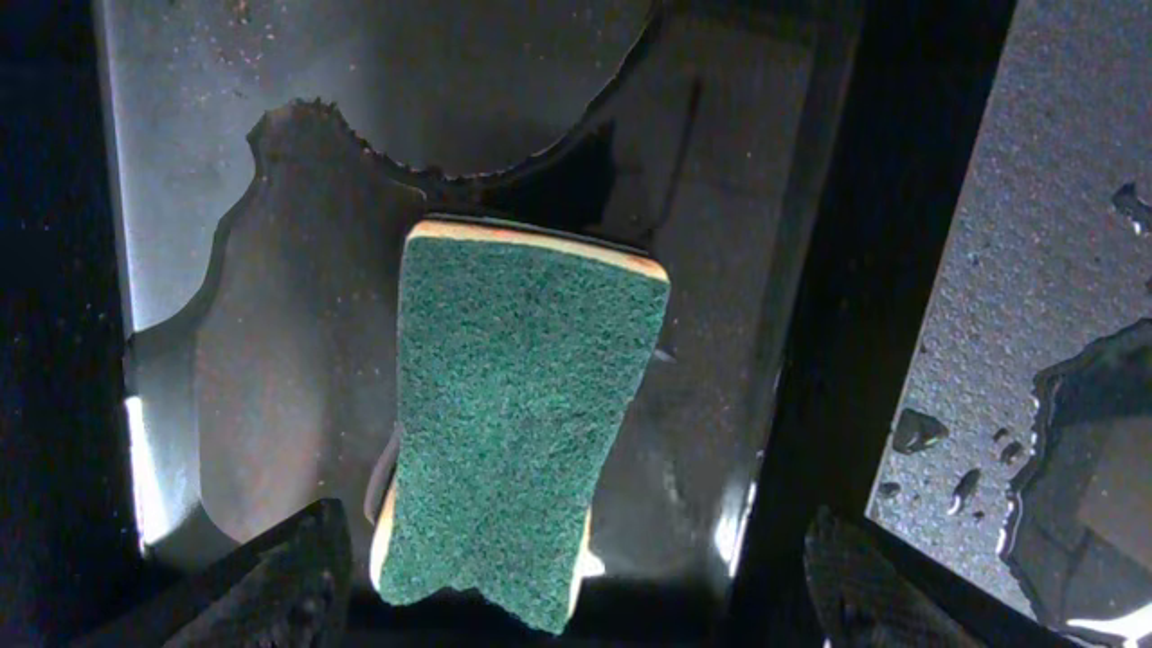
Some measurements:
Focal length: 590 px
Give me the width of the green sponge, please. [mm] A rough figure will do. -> 47 millimetres
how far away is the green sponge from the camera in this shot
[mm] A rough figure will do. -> 120 millimetres
